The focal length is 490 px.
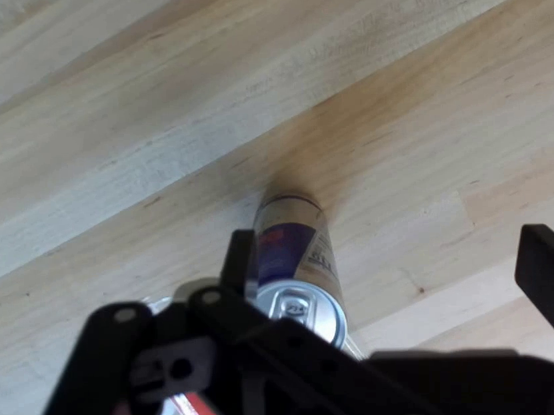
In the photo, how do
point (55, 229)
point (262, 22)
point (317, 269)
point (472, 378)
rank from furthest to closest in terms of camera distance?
point (55, 229) → point (262, 22) → point (317, 269) → point (472, 378)

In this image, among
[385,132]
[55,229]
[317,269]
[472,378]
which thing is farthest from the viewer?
[55,229]

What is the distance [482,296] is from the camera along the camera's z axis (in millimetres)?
363

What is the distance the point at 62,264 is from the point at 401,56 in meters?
0.279

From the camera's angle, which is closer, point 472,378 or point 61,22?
point 472,378

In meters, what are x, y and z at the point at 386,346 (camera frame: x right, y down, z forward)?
(0.085, 0.108, 0.379)

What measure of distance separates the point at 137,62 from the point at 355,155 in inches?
6.13

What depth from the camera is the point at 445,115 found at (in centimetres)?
32.0

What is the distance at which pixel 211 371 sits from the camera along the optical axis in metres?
0.113

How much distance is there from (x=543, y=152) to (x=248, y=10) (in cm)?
22.0

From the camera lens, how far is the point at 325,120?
32.3cm

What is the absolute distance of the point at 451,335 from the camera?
374 mm

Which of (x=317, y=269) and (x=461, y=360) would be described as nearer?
(x=461, y=360)

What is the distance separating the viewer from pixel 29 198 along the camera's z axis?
346mm

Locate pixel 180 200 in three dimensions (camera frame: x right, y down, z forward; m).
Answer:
(-0.067, -0.005, 0.344)

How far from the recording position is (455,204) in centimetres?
34.0

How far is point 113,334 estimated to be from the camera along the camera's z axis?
0.102m

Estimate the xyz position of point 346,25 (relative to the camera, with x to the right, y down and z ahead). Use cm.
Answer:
(4.4, -11.6, 30.4)

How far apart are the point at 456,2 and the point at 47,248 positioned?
0.325m

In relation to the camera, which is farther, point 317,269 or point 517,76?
point 517,76

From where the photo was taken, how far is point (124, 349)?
97 mm

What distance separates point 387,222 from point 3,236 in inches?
10.79

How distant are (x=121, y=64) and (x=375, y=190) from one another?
0.620 ft
